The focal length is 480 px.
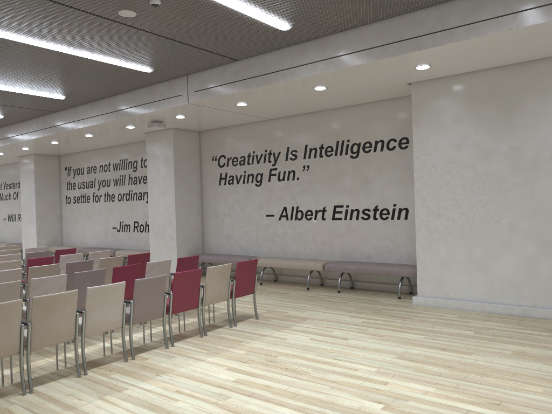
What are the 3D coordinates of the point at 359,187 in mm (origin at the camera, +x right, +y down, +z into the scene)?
(1596, -373, 9104)

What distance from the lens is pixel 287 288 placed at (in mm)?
9442

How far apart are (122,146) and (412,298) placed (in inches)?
376

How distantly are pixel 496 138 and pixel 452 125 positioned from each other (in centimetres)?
67

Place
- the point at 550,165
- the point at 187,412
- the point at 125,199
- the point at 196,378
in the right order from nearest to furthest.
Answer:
the point at 187,412 < the point at 196,378 < the point at 550,165 < the point at 125,199

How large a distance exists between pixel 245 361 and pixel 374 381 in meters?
1.42

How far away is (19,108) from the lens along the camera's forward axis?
1076cm

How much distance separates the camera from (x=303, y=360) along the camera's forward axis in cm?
508

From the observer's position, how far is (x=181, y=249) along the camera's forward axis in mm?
11202

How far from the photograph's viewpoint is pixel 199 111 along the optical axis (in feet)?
30.4

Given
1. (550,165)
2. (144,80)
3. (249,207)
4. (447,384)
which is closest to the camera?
(447,384)

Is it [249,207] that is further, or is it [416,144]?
[249,207]

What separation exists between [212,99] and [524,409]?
21.0 feet

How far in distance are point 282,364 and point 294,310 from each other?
2.50m

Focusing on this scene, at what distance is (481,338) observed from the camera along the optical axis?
5.67 meters

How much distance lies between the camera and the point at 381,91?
26.3 feet

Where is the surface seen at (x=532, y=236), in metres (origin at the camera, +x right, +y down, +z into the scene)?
(3.52, 0.40, 6.56)

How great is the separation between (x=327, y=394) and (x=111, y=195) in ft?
37.5

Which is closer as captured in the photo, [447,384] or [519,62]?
[447,384]

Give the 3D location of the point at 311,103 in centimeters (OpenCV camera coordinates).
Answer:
(66, -192, 879)

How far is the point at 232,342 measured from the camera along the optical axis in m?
5.82

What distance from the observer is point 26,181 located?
15.5 metres

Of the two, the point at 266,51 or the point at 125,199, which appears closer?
the point at 266,51
